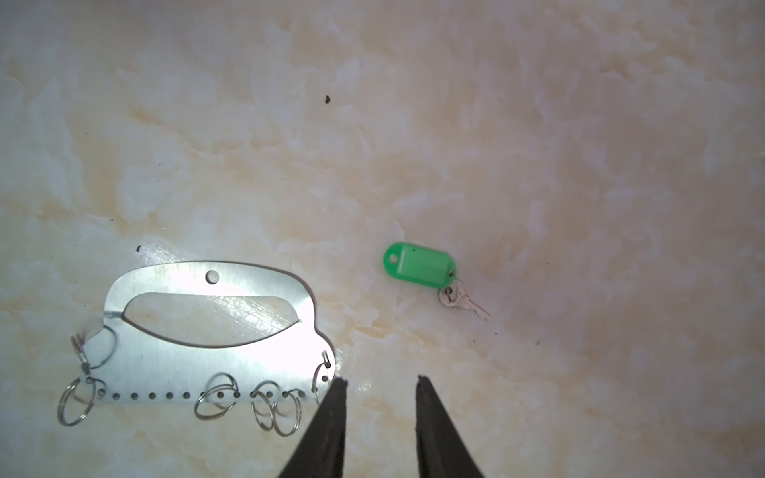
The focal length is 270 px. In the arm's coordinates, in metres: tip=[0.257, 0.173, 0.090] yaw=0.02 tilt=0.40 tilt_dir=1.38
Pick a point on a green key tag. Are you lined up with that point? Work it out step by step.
Green key tag: pixel (418, 264)
Going straight down, the gripper lands at: (366, 311)
Offset right in the picture ≈ 0.034 m
Offset up in the picture ≈ 0.029 m
Picture right, in the arm's axes = (cos(yaw), sin(yaw)) = (cos(0.02), sin(0.02)) = (1.000, 0.020)
Picture up, in the arm's axes = (-sin(yaw), cos(yaw)) = (-0.020, 1.000)
Move = offset right · picture right + offset up · picture up = 0.034 · (1.000, 0.020) + 0.029 · (-0.020, 1.000) = (0.033, 0.030) m
Goal = tip + move = (0.257, 0.173) + (0.033, 0.030) = (0.290, 0.203) m
Length of the move = √(0.033² + 0.030²) = 0.045 m
Lined up (within 0.02 m)? 0.045 ≥ 0.02, so no
